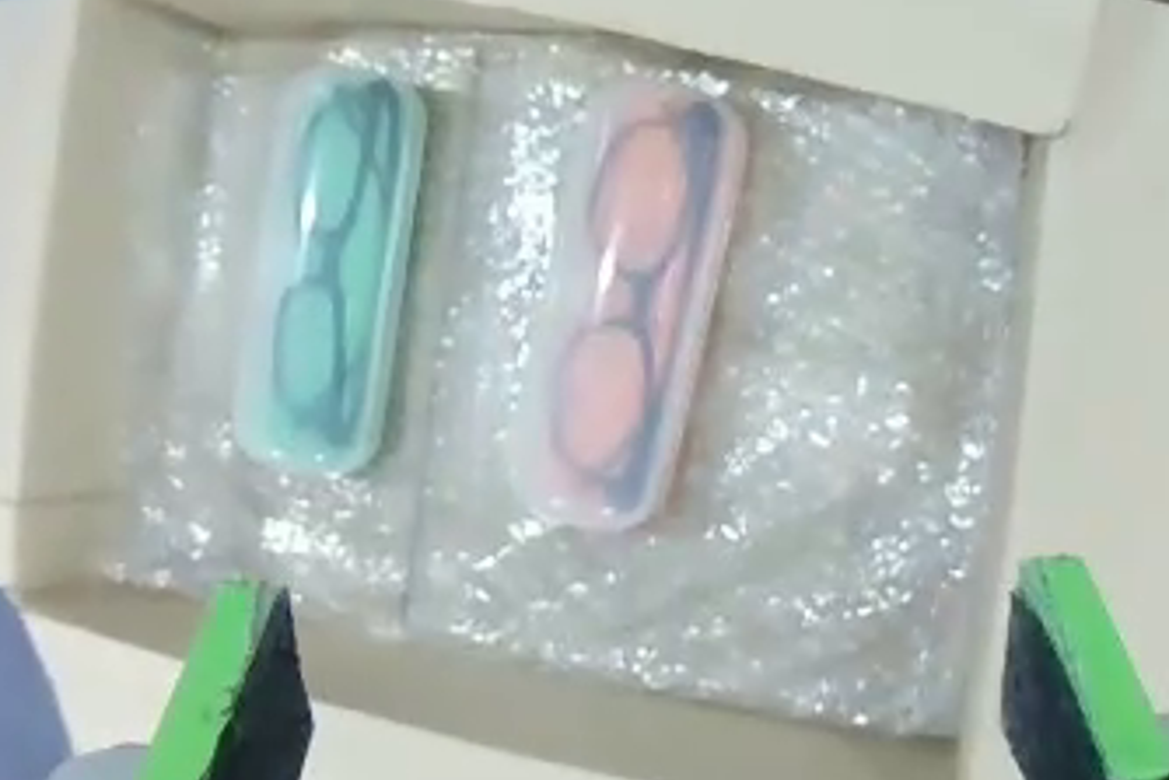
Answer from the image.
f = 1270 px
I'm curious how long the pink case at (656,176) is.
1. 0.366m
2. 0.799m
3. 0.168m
3
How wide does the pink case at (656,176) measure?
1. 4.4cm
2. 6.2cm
2
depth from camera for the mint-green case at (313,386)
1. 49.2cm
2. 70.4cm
1
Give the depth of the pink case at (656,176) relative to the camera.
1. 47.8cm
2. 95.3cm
1
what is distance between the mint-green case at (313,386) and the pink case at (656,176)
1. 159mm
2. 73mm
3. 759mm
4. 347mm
1
